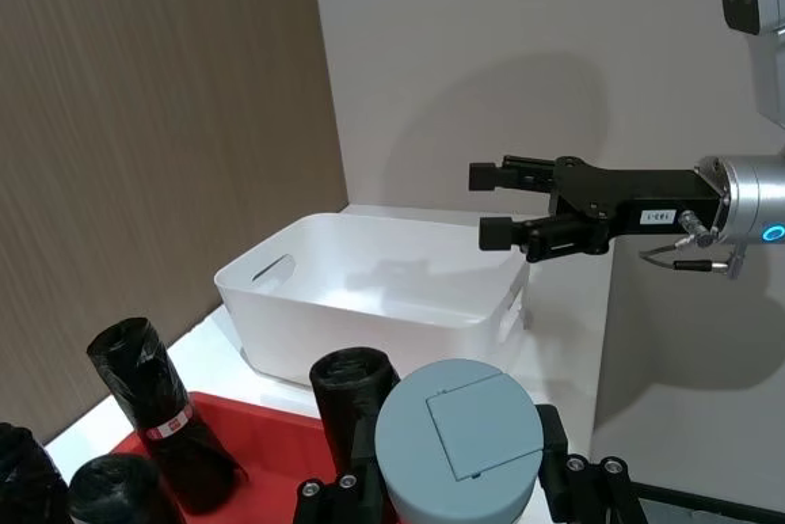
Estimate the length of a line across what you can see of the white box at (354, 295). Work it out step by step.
True span ≈ 30.9 cm
Edges: (226, 306), (526, 281)
Span in pixels = √((526 - 226)² + (306 - 281)²) = 301 px
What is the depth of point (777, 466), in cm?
103.9
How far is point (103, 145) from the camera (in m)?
0.541
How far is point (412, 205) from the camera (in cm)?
98.7
